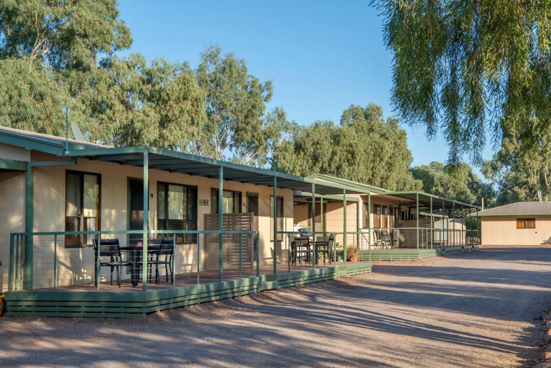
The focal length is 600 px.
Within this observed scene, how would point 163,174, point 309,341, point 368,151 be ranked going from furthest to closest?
point 368,151 > point 163,174 > point 309,341

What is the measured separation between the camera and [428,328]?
8.54 meters

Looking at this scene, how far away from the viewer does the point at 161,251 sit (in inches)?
419

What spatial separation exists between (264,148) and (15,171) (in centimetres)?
2881

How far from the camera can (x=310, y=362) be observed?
6.36 m

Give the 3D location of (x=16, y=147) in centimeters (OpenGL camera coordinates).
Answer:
(-437, 61, -1005)

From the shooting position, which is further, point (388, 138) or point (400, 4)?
point (388, 138)

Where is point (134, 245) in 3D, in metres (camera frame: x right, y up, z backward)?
(-2.46, -1.08, -10.42)

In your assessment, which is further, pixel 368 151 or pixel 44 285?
pixel 368 151

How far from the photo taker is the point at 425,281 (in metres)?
15.7

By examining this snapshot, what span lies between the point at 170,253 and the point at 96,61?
65.8ft

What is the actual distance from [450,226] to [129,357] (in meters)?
45.0

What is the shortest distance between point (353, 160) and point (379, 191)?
21.1 meters

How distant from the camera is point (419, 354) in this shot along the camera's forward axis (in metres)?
6.72

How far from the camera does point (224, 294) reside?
1113 cm

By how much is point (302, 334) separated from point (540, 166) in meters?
47.3

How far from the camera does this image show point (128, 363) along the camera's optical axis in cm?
630

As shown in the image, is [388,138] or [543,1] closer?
[543,1]

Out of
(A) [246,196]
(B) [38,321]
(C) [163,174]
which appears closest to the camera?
(B) [38,321]

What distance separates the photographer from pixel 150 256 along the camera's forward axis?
11102 mm

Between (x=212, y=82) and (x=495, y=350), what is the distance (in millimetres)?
31197

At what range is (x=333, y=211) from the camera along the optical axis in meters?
23.5

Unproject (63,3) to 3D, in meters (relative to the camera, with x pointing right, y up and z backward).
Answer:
(-9.54, 8.09, -26.77)
